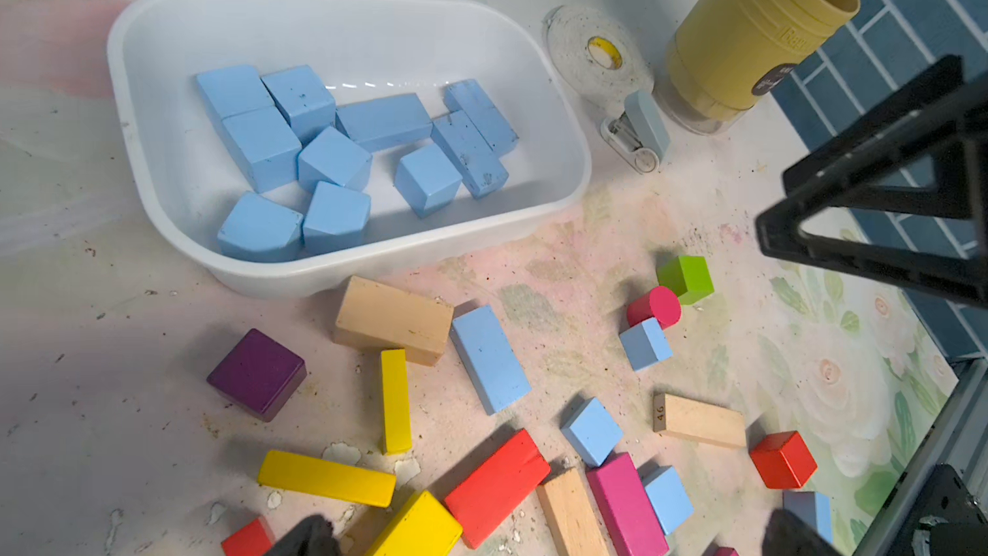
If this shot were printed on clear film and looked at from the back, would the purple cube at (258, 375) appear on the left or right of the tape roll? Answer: Right.
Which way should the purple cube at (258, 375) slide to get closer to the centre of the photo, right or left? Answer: Right.
